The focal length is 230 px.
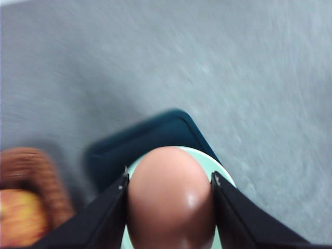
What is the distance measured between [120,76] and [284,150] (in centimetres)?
28.7

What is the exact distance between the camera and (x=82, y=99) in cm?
35.8

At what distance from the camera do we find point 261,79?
0.426 metres

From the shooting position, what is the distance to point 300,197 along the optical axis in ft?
1.126

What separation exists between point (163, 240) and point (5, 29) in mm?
455

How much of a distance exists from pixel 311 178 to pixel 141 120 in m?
0.272

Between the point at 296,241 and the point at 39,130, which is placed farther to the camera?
the point at 39,130

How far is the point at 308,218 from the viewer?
0.331m

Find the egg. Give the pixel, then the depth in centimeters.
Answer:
(171, 197), 9.7 centimeters

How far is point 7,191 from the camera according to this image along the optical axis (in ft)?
0.741

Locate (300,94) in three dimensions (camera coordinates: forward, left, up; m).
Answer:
(0.425, -0.228, 0.053)

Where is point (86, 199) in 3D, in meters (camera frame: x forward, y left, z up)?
(0.297, 0.108, -0.095)

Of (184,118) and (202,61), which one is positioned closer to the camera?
(184,118)

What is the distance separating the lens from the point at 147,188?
3.96 inches

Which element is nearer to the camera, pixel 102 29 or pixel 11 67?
pixel 11 67

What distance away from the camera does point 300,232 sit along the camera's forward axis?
32.1 centimetres

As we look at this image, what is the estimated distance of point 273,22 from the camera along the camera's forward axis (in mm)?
497

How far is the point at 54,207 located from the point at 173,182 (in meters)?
0.185
